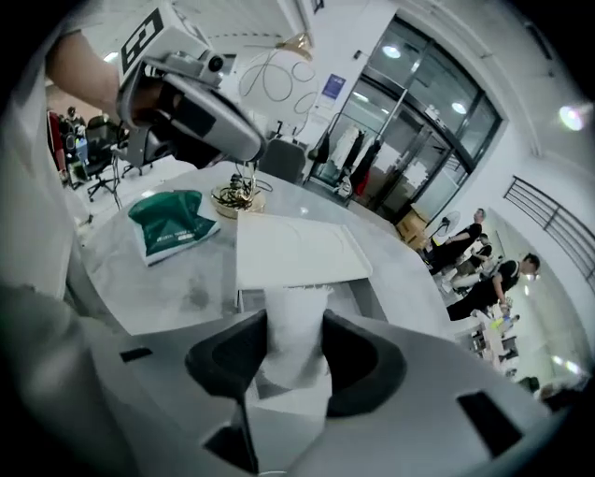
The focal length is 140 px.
Prompt: Give me the direct distance from the green packet near column 172, row 224 to point column 315, row 242. Use cm. Number only.
Response: 25.2

Prompt: nearer the camera? the open tray near column 359, row 299 or the green packet near column 172, row 224
Response: green packet

Prompt: So how far away from us is point column 286, row 170 in this picture? Use cm. Number only.
Response: 123.1

Prompt: Tell me: the lid near column 293, row 247 or point column 380, row 276, which is nearer the camera?
Response: lid near column 293, row 247

Prompt: between point column 291, row 161 and point column 315, row 242 which is further from camera
Response: point column 291, row 161

Prompt: depth from camera for point column 352, row 150
Use cm. Number only.
Response: 215.5

Prompt: what depth is point column 193, row 232 at
Use cm. Number only.
Response: 21.8

Prompt: Say the depth of point column 374, row 214. Use cm. Number only.
Response: 312.2

